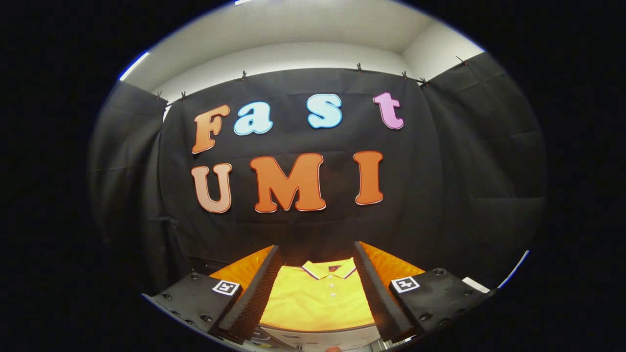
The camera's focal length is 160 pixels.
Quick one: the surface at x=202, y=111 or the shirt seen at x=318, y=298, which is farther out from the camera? the surface at x=202, y=111
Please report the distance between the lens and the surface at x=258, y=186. approx. 77.5 cm
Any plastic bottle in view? no
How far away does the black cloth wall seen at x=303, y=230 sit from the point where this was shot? approx. 78.8 cm
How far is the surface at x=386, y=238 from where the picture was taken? approx. 80.9 cm
